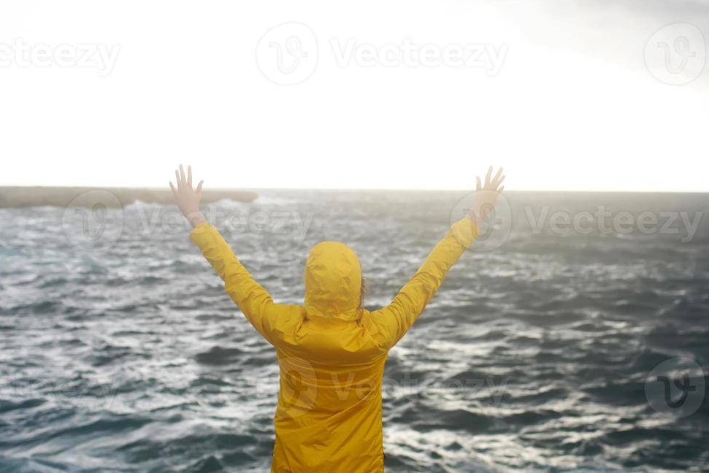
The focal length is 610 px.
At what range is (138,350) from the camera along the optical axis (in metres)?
14.7

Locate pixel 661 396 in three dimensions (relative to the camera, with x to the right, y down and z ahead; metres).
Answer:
(6.50, 3.41, 13.18)

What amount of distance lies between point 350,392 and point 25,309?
767 inches

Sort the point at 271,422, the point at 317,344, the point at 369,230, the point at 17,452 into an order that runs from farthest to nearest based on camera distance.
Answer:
the point at 369,230 > the point at 271,422 > the point at 17,452 > the point at 317,344

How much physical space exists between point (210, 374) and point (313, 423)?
10969 mm

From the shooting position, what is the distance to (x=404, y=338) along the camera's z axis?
1773 cm

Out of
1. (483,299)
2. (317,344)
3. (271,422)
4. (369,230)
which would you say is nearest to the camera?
(317,344)

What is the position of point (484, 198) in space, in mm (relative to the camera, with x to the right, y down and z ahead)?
(706, -202, 3368)

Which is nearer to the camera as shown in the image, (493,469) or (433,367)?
(493,469)

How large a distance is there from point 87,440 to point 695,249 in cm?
4792

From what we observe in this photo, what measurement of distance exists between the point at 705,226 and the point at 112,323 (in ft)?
235

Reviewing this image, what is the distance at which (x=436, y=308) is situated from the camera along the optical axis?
22672 mm

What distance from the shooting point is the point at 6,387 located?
11.6 m

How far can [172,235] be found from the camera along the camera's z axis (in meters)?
58.5

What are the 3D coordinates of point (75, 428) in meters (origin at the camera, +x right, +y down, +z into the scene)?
(-4.53, 3.12, 9.81)

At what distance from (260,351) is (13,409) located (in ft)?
19.5

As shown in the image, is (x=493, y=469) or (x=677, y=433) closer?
(x=493, y=469)

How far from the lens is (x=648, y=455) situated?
9922 millimetres

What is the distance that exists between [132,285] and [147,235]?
32.1 metres

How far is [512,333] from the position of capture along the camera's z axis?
18.7 meters

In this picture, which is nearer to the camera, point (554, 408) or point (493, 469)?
point (493, 469)

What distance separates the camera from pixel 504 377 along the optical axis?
14.1m

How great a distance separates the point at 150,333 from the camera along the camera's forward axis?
1663 cm
